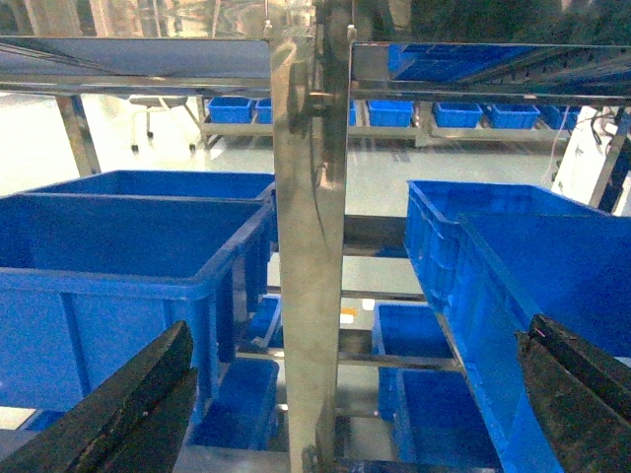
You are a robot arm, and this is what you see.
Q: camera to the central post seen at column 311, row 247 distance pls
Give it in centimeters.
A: 22.4 cm
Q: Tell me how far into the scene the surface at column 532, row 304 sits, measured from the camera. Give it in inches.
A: 13.7 in
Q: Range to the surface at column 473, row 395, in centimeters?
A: 47.4 cm
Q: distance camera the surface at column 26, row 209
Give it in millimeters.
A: 696 mm
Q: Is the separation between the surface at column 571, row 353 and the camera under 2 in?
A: no
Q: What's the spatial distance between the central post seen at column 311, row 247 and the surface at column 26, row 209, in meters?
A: 0.702 m
